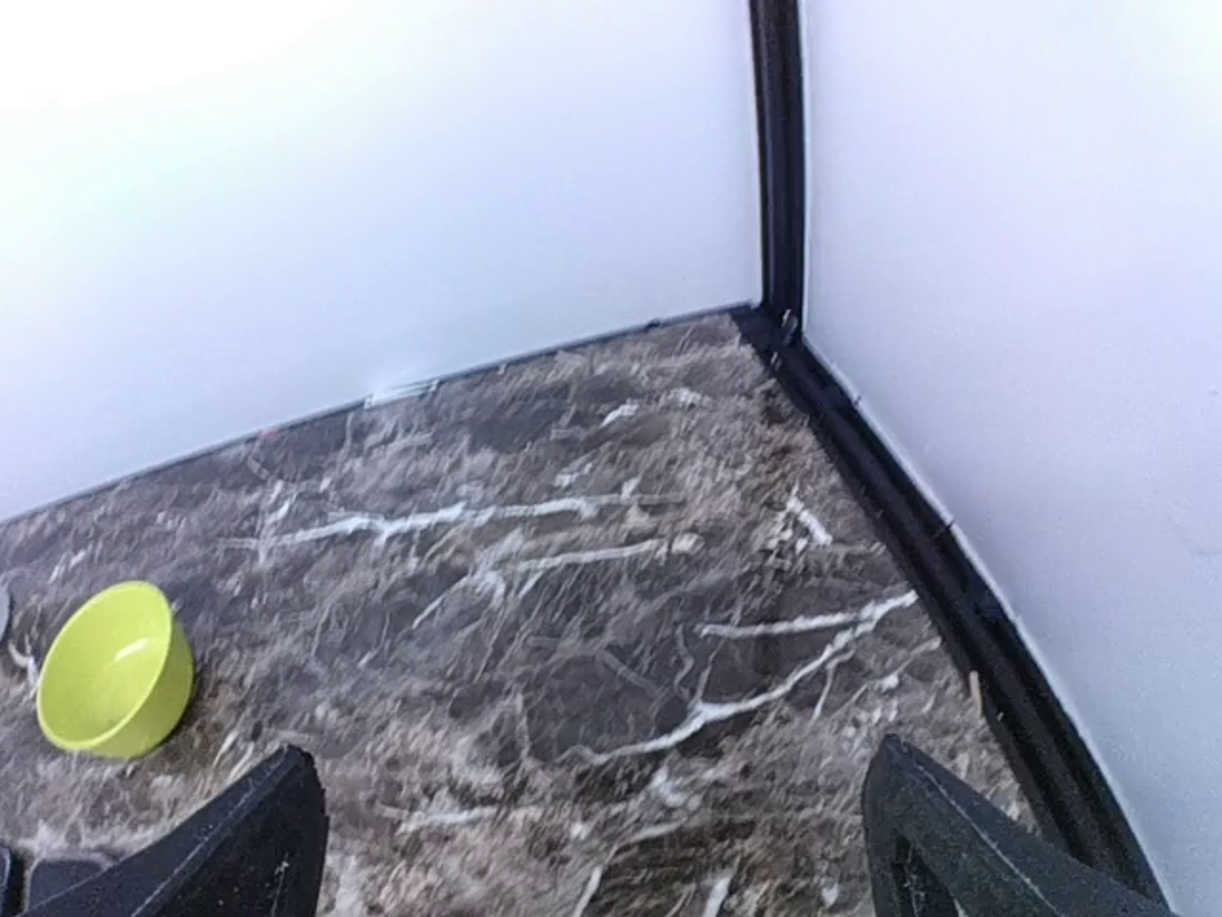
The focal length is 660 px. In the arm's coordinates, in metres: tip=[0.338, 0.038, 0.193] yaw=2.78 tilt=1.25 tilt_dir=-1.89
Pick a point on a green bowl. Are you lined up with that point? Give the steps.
Green bowl: pixel (117, 679)
Going straight down, the gripper lands at: (662, 912)
Offset right in the picture ~ -0.336 m
Offset up in the picture ~ 0.105 m
Picture right, in the arm's axes = (cos(yaw), sin(yaw)) = (cos(2.78), sin(2.78)) = (-0.935, 0.354)
Picture up, in the arm's axes = (-sin(yaw), cos(yaw)) = (-0.354, -0.935)
Move = offset right * picture right + offset up * picture up = -0.336 * (-0.935, 0.354) + 0.105 * (-0.354, -0.935) = (0.277, -0.217) m
Goal = tip + move = (0.338, 0.038) + (0.277, -0.217) = (0.615, -0.179) m
Distance to move = sqrt(0.277**2 + (-0.217)**2) = 0.352 m
Lined up (within 0.02 m)? 0.352 >= 0.02, so no
